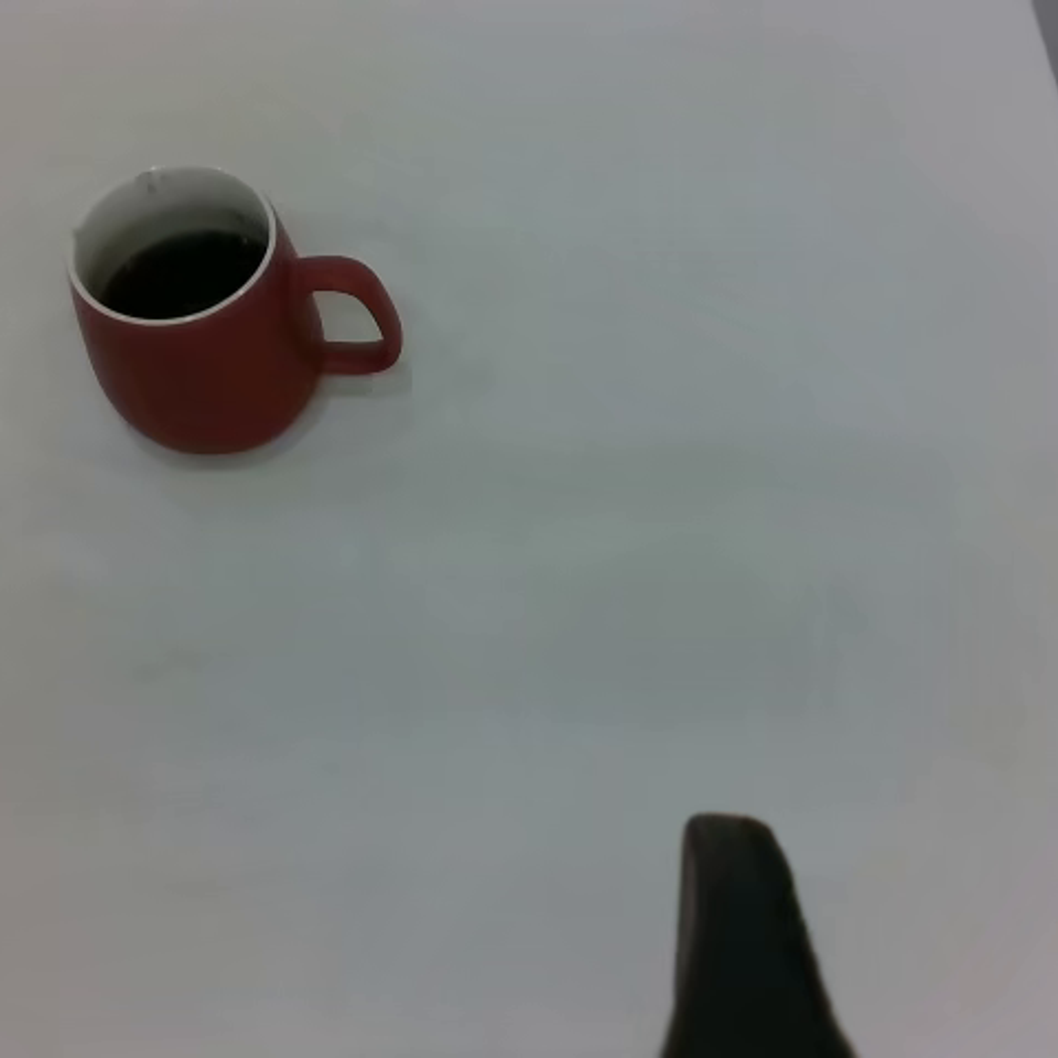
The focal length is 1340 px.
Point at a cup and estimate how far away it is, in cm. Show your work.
Pixel: (199, 355)
Opposite edges: (142, 174), (294, 420)
Span in the image = sqrt((294 - 142)**2 + (420 - 174)**2) = 289 px
Real span ~ 12.0 cm
Depth = focal length * real span / span in the image = 1340 * 12.0 / 289 = 55.6 cm
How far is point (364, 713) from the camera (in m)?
0.511
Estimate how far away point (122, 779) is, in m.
0.500
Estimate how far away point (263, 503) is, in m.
0.559
